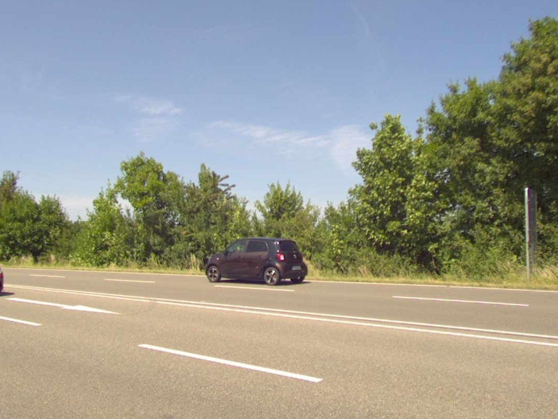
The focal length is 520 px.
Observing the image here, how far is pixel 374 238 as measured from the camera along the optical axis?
22.8m

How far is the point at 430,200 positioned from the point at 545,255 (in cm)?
500

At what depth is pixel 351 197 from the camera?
2375 cm

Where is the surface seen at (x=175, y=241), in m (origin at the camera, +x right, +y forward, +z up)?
(-6.09, 30.13, -1.84)

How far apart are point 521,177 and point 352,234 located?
7.56 metres

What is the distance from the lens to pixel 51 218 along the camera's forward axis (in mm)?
40882

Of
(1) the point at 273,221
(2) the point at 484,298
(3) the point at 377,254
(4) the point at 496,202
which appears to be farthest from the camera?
(1) the point at 273,221

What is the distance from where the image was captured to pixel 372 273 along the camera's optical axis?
21.8 metres

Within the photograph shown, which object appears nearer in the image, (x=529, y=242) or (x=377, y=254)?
(x=529, y=242)

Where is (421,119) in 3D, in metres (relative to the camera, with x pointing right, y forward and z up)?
(6.61, 25.10, 4.07)

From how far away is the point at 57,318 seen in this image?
32.6 ft

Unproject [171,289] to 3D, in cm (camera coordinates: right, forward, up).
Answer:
(-341, 1620, -246)

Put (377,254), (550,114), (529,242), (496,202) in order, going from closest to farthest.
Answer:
1. (529,242)
2. (550,114)
3. (496,202)
4. (377,254)

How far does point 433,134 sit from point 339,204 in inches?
214

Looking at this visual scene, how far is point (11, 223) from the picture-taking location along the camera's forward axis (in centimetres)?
3989

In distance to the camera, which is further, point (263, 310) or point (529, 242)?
point (529, 242)

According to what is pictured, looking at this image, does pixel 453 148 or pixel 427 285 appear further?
pixel 453 148

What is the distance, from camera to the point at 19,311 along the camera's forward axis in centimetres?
1109

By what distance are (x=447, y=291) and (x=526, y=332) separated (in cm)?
618

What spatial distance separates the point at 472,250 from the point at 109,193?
2174 centimetres

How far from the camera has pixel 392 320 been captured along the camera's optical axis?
9502 mm

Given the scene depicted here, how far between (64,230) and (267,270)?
28.5 m

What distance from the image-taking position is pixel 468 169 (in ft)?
68.1
